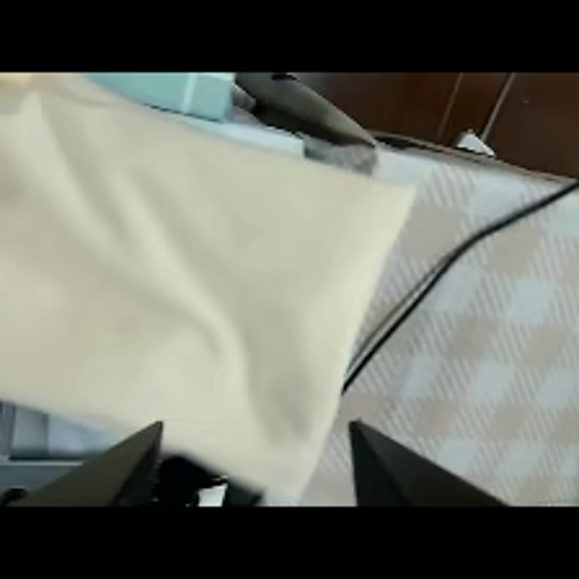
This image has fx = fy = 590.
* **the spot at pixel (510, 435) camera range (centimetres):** 54.8
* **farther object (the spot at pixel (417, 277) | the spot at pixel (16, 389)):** spot at pixel (417, 277)
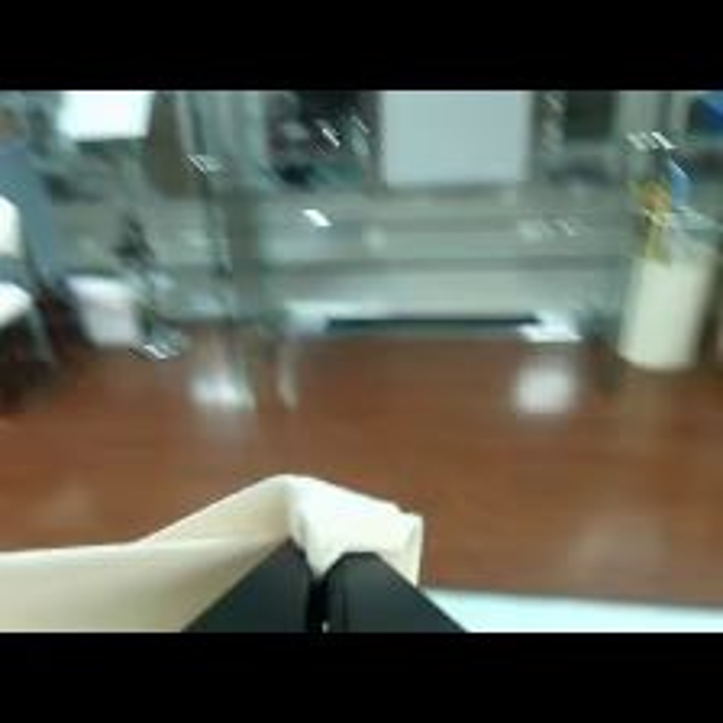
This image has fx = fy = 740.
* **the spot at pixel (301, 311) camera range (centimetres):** 250.3
